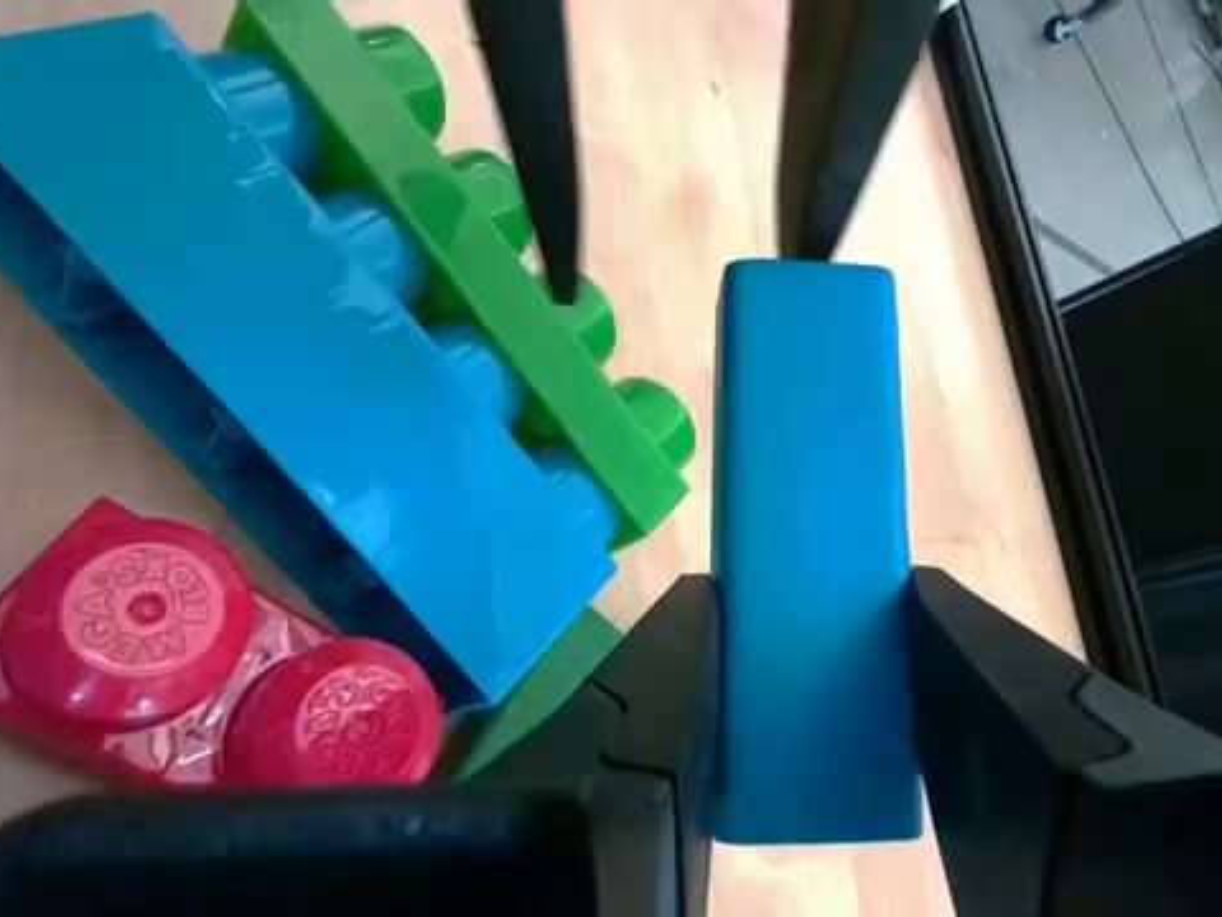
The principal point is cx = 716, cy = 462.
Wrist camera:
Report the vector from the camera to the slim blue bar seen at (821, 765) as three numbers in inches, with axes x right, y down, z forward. (0.4, 1.4, 3.8)
